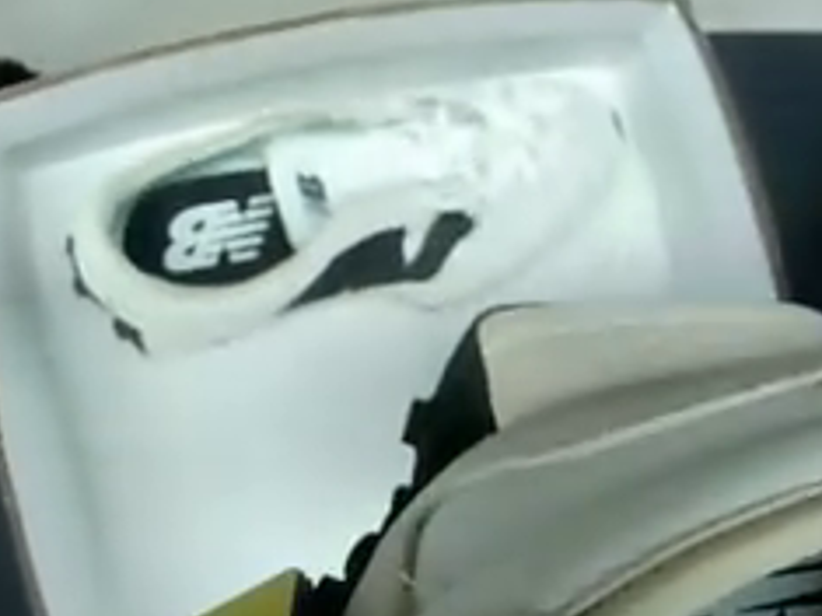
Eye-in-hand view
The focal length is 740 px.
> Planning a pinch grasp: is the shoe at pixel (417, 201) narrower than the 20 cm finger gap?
yes
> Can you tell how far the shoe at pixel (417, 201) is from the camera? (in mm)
328 mm
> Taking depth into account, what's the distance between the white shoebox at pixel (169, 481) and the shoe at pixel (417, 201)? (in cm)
19.4 cm
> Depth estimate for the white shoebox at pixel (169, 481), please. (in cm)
37.2 cm
